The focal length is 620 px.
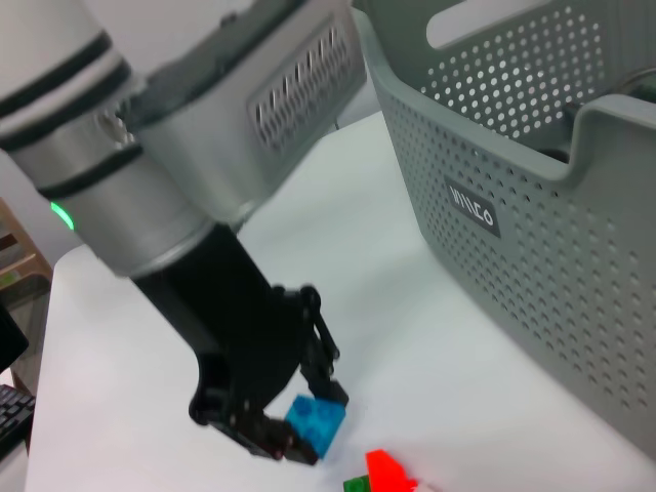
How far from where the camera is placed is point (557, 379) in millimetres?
348

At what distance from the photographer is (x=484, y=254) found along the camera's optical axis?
35.8cm

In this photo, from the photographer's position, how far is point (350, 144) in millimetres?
708

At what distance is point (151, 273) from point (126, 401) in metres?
0.259

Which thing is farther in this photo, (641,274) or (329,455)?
(329,455)

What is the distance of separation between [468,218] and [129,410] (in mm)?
284

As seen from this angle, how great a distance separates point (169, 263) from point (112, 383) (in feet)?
0.948

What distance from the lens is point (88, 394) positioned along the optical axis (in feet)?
1.612

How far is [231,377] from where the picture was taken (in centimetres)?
27.4

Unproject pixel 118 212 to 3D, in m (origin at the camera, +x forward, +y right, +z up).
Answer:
(0.230, -0.079, 0.014)

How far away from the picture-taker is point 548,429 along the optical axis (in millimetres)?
331

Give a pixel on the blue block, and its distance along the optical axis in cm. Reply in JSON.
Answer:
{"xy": [316, 423], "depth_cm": 34.9}

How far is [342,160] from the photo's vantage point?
679mm

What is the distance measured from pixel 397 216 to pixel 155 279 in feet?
1.083

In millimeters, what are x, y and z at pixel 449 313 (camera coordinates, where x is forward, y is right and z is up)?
(428, 79, -44)

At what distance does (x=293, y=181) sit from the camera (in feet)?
2.223

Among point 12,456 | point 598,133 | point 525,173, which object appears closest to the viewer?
point 598,133

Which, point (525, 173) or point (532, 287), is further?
point (532, 287)
